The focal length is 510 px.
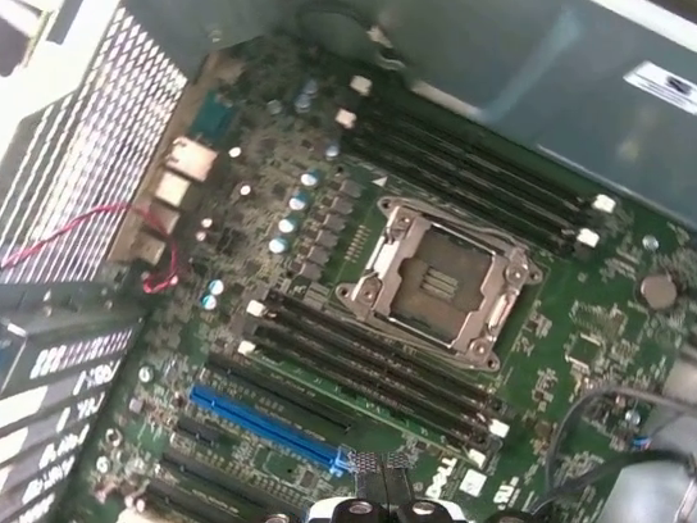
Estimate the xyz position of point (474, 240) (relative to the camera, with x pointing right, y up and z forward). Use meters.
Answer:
(0.072, 0.012, 0.287)

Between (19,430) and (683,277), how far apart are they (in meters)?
0.35

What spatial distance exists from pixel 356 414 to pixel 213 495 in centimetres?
9.6

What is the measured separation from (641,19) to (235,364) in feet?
0.80

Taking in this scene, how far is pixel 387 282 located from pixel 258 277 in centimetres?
7.5

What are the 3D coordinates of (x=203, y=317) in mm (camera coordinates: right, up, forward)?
(-85, -33, 293)

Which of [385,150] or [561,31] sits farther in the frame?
[385,150]

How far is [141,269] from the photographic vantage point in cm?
29.1

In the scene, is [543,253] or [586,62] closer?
[586,62]

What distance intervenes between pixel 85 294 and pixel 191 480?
122 mm

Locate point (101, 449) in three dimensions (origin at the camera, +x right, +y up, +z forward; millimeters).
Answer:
(-145, -111, 292)

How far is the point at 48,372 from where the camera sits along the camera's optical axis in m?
0.21

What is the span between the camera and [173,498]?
0.28m

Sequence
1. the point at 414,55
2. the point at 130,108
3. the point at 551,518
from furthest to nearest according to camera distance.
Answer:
the point at 551,518 → the point at 414,55 → the point at 130,108

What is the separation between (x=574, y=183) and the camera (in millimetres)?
289

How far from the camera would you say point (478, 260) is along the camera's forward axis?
0.29 metres

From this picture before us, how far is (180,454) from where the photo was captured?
285 mm

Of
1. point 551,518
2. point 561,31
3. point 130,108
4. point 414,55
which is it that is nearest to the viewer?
point 561,31

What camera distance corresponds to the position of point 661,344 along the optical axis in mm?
287

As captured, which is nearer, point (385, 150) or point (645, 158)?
point (645, 158)

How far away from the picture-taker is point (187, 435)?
281 mm

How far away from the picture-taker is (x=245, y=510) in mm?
287

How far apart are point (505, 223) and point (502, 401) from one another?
100mm
